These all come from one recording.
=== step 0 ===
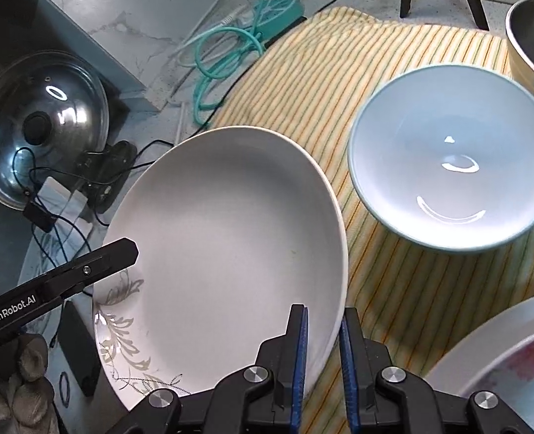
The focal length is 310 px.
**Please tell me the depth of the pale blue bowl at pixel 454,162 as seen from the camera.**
Estimated at 6.2 inches.

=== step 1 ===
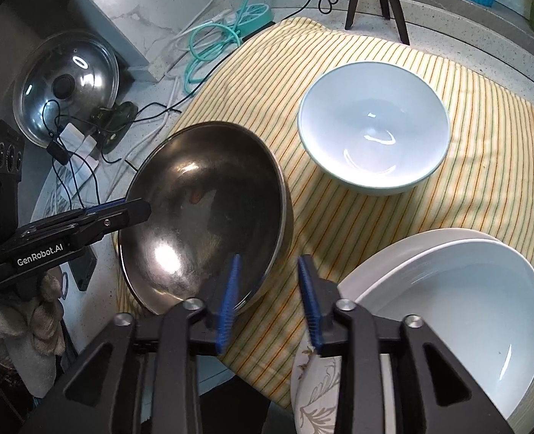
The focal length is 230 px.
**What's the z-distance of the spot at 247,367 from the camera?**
The depth is 6.7 inches.

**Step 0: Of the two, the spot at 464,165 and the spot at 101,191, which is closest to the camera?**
The closer one is the spot at 464,165.

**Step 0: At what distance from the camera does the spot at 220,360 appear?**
Looks like 6.1 inches.

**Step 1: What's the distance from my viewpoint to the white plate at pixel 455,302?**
About 4.8 inches.

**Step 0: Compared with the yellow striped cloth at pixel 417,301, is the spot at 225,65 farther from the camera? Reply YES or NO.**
YES

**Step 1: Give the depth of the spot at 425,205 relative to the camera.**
Close to 6.1 inches.

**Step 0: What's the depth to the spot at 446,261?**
Approximately 6.0 inches.

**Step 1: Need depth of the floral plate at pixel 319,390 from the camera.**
4.3 inches or so.

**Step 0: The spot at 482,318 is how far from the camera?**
The depth is 5.1 inches.

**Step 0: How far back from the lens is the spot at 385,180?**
Roughly 6.0 inches.

